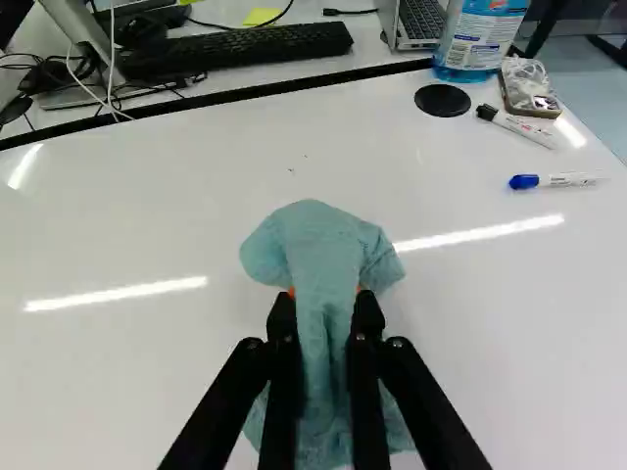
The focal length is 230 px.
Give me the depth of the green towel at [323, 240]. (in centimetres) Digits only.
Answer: 15.0
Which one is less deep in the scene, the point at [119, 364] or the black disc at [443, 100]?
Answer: point at [119, 364]
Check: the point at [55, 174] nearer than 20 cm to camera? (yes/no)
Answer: no
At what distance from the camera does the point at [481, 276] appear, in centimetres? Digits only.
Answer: 24.1
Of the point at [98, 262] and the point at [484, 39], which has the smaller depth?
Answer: point at [98, 262]
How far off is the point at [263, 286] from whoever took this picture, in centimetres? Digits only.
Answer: 24.9
